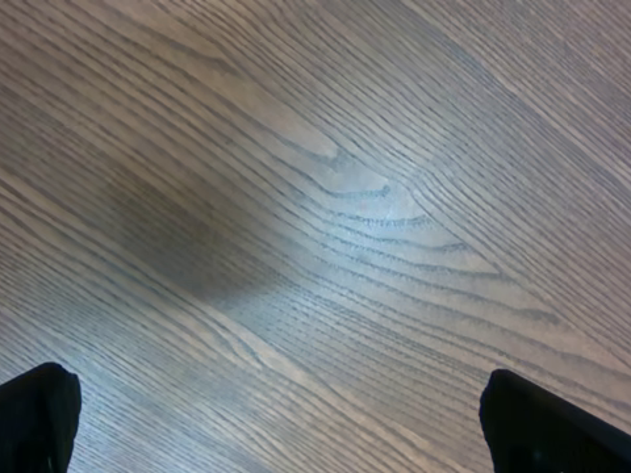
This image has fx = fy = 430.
Could you tell me how far apart the spot at pixel (531, 308) and the wooden table at pixel (314, 197) really are? No need to be exact. 16 cm
Please estimate how far the spot at pixel (111, 29) lies from the spot at pixel (129, 245). No need to be exact. 12 cm
Is the wooden table at pixel (314, 197) in excess of 33 cm from the lens? (Y/N) N
How far away does the spot at pixel (129, 245) sit from the point where this was shot? No need to be exact. 24 cm
